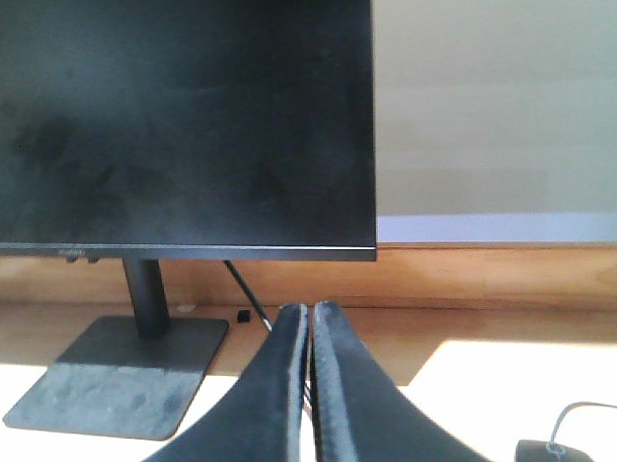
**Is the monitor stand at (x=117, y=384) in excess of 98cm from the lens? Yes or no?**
no

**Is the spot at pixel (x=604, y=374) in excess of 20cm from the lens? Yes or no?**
yes

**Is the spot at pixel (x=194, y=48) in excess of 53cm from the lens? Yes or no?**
no

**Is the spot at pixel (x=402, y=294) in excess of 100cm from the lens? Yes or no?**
no

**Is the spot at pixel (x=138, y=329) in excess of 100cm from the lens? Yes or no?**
no

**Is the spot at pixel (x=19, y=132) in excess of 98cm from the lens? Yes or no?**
no

